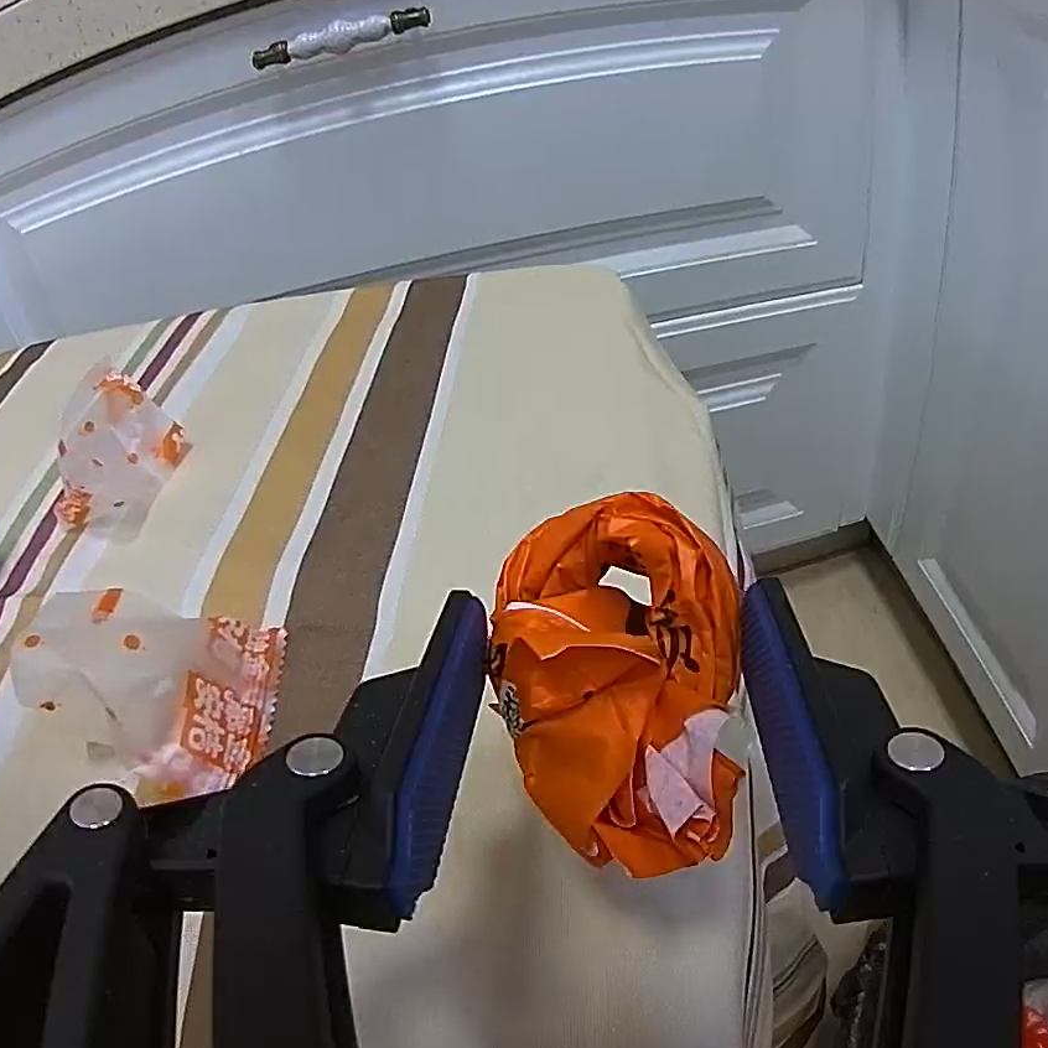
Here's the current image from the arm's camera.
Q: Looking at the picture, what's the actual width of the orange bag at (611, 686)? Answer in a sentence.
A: From the image, the width of the orange bag at (611, 686) is estimated at 3.6 cm.
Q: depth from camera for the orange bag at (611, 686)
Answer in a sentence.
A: From where the picture was taken, the orange bag at (611, 686) is about 10.2 cm away.
